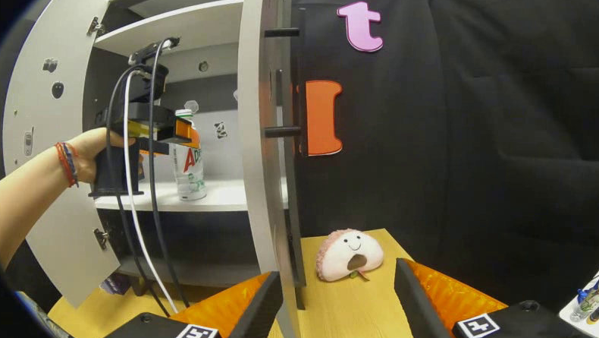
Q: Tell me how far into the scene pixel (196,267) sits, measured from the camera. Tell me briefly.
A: That's 51.4 centimetres.
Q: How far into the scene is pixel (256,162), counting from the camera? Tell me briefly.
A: Somewhere near 16.8 centimetres.
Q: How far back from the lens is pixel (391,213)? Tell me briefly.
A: About 94.0 centimetres.
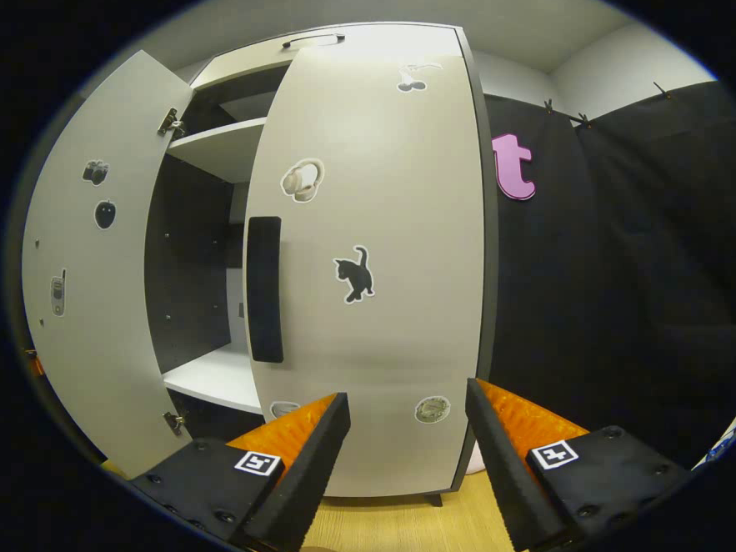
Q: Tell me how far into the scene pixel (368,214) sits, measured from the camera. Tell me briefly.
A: That's 24.1 centimetres.
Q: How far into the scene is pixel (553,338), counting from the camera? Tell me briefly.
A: Somewhere near 70.2 centimetres.
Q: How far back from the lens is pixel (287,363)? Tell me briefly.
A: About 25.0 centimetres.
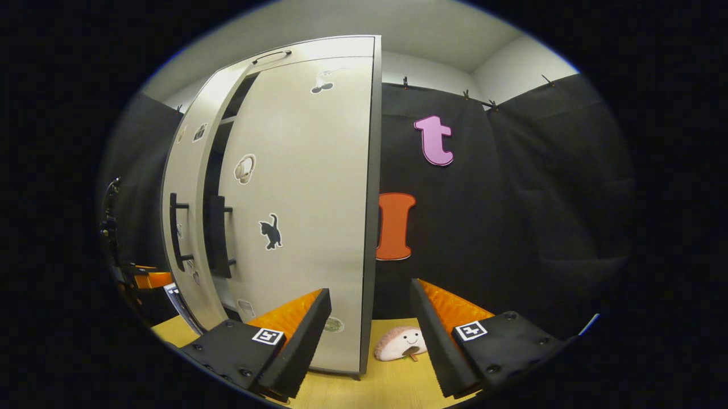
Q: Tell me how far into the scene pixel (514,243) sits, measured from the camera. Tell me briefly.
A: That's 61.6 centimetres.
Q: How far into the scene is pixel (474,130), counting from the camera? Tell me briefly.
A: Somewhere near 71.8 centimetres.
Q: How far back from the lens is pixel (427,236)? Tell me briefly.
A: About 71.3 centimetres.
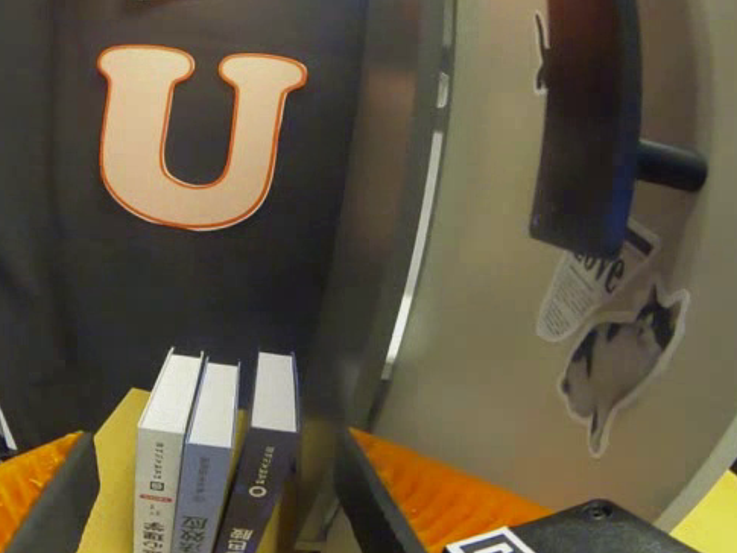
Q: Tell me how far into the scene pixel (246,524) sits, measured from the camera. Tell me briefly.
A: That's 34.6 centimetres.
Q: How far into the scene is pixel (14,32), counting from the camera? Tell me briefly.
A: Somewhere near 54.2 centimetres.
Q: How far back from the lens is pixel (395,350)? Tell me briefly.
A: About 32.1 centimetres.
